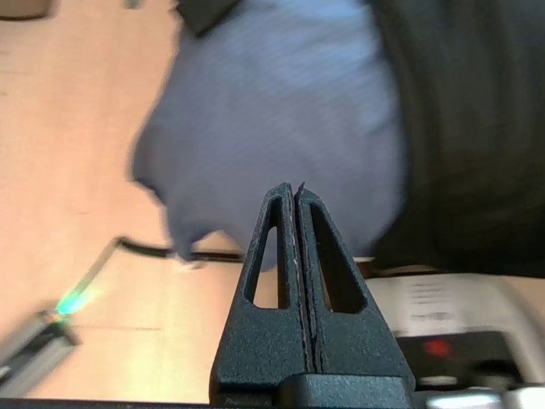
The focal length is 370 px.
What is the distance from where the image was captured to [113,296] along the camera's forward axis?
0.892m

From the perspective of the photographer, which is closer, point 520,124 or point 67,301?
point 520,124

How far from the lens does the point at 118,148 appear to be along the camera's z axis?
0.998 m

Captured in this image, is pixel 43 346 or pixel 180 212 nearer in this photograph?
pixel 180 212

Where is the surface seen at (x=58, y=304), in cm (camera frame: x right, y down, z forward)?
(-52.3, 24.4, 87.8)

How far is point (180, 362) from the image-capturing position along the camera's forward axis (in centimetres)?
85.9

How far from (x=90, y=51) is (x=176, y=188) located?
3.012 ft

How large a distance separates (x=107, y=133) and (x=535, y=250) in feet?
3.228

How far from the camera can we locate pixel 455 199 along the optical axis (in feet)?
1.227

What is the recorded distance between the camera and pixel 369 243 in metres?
0.454

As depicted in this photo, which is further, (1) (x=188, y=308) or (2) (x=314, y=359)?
(1) (x=188, y=308)

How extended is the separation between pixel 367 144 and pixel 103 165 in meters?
0.837

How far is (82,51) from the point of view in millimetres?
1068

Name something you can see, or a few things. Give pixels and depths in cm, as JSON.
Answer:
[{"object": "bed", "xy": [265, 113], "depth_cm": 34.5}, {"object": "floor", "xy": [27, 171], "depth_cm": 96.5}]

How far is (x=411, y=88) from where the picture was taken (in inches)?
13.47

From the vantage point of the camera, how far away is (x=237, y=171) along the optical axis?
36.0cm

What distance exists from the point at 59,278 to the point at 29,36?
0.728 m

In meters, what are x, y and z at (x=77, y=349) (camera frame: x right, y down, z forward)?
(-0.463, 0.342, 0.851)
